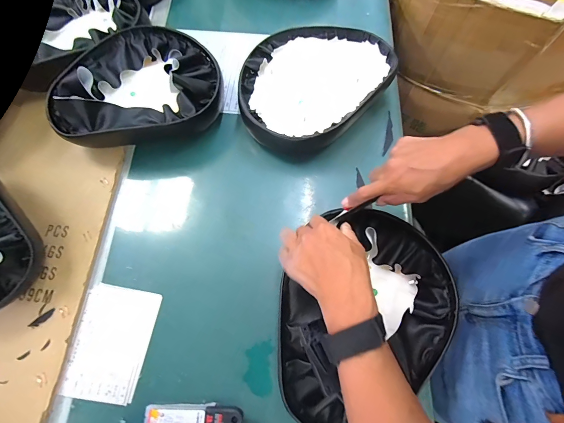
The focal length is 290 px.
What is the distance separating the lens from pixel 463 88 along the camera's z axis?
2.405 feet

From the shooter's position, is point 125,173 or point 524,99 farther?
point 524,99

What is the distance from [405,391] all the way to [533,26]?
720 millimetres

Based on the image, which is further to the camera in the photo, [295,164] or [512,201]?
[512,201]

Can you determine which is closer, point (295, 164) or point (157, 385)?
point (157, 385)

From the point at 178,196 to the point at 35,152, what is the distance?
278 mm

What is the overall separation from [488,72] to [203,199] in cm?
71.7

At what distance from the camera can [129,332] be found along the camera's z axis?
42.9 cm

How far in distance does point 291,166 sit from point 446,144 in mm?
261

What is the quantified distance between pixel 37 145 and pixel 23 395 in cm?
40.6

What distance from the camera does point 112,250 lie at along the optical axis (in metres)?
0.460

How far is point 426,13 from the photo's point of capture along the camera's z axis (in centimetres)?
63.6

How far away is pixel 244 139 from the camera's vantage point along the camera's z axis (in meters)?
0.543

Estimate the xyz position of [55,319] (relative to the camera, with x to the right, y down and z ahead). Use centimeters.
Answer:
(-33.7, 16.0, 42.6)

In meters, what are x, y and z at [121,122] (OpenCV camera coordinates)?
(-0.269, -0.149, 0.477)

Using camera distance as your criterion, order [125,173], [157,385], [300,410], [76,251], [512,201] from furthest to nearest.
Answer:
[512,201] > [125,173] > [76,251] > [157,385] > [300,410]

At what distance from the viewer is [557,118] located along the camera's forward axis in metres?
0.268

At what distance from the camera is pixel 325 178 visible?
50.5 centimetres

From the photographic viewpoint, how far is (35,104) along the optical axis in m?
0.548

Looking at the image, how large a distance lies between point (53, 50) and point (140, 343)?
1.789ft

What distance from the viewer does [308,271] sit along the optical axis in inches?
11.73

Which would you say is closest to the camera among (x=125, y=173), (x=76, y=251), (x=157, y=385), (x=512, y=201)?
(x=157, y=385)

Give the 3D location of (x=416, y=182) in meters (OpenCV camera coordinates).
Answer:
(0.152, -0.033, 0.322)
